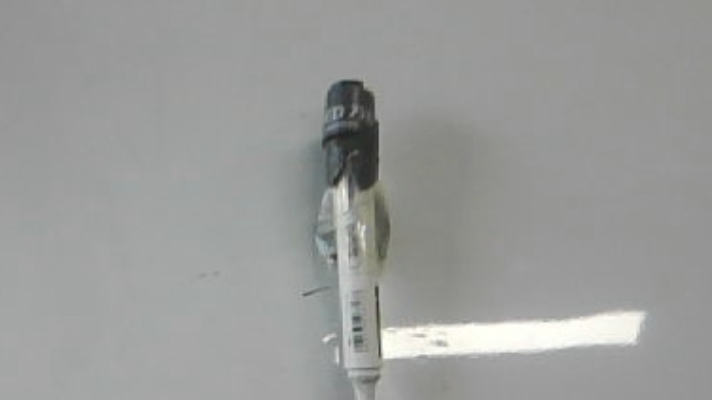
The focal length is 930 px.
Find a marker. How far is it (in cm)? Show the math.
Location: (355, 226)
Opposite edges: (353, 82), (353, 389)
Size in the image = 389 - 82 = 307 px
True size ≈ 11.7 cm
Depth = focal length × true size / size in the image = 930 × 11.7 / 307 = 35.4 cm
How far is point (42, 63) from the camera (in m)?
0.392
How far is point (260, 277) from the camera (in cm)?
37.9
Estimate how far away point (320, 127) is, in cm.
38.3
